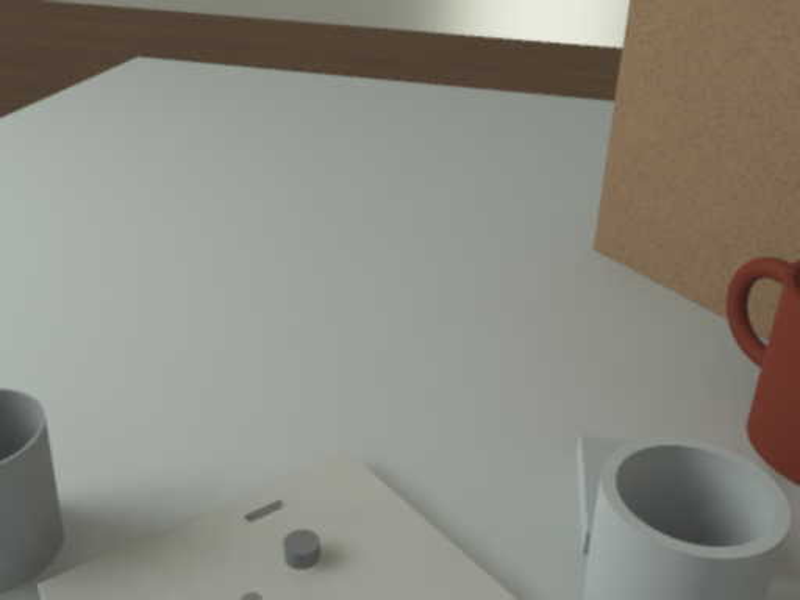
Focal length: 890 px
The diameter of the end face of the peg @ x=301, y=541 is 0.013 m.
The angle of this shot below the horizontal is 28 degrees.
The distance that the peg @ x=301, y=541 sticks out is 0.007 m.
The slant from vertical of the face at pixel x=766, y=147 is 0 degrees.
